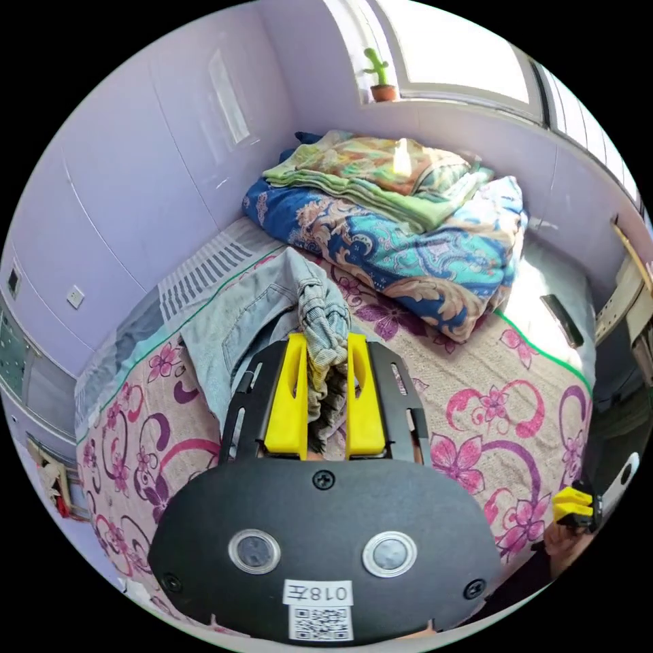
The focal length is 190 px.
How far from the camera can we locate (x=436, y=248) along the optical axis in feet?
1.321

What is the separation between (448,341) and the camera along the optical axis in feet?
1.387

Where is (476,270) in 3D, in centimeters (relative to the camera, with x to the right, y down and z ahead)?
(35.3, -14.5, 36.1)

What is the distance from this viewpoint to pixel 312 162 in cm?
67.5

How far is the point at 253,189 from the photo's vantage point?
2.828ft

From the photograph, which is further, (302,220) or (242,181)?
(242,181)

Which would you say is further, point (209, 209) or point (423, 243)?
point (209, 209)

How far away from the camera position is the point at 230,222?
1.074 m

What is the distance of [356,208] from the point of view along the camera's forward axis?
521 mm

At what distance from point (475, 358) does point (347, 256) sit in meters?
0.439

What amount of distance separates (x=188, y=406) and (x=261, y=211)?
87.8 cm

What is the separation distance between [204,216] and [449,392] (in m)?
1.471

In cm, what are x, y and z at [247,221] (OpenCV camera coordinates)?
(-49.9, -68.2, 101.3)

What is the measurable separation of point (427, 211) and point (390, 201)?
114mm

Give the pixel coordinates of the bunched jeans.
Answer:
[273, 320]

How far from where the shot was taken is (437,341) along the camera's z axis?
429 millimetres

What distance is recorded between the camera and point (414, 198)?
45.5 centimetres

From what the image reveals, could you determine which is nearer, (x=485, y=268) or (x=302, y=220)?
(x=485, y=268)
